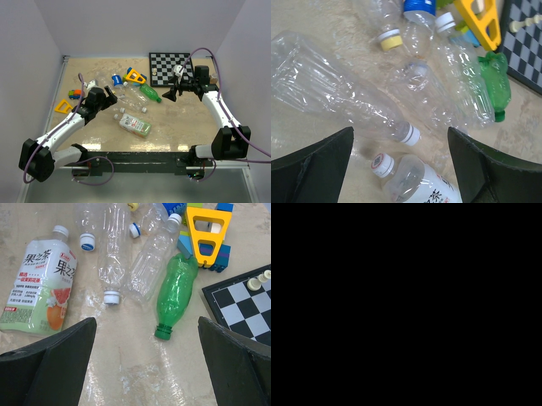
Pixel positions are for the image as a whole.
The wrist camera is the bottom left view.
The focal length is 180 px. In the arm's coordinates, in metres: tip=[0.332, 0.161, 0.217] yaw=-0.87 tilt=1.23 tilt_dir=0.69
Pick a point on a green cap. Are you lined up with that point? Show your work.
Green cap: at (163, 332)
Spot straight below the gripper: (144, 346)
Offset right in the picture ≈ 0.034 m
Offset up in the picture ≈ 0.021 m
Picture right, in the arm's axes = (cos(yaw), sin(yaw)) = (cos(-0.87), sin(-0.87)) = (0.645, -0.764)
Picture up, in the arm's axes = (-sin(yaw), cos(yaw)) = (0.764, 0.645)
Move = offset right × picture right + offset up × picture up = 0.034 × (0.645, -0.764) + 0.021 × (0.764, 0.645) = (0.038, -0.012) m
New position = tip + move = (0.332, 0.161) + (0.038, -0.012) = (0.370, 0.149) m
Distance to move = √(0.038² + (-0.012)²) = 0.040 m
Lined up (within 0.02 m)? 0.040 ≥ 0.02, so no
